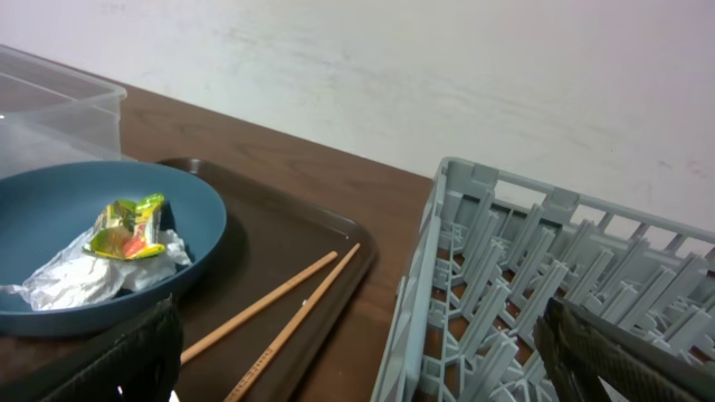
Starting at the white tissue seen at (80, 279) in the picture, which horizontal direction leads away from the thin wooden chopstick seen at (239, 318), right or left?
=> Left
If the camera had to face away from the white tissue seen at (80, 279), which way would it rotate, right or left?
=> Right
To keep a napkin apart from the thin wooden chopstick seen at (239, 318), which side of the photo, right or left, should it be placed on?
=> Right
